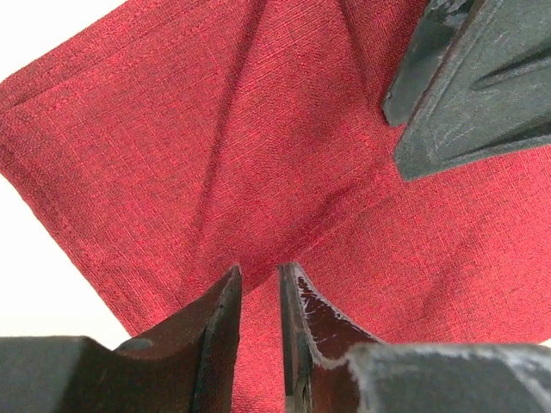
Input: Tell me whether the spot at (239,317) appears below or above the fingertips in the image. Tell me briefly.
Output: The spot at (239,317) appears below the fingertips in the image.
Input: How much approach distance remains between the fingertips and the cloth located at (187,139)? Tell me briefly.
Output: The cloth is 5.7 cm ahead.
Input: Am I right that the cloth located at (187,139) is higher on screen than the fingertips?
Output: Yes.
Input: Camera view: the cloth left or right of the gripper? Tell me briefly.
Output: I'd say left.
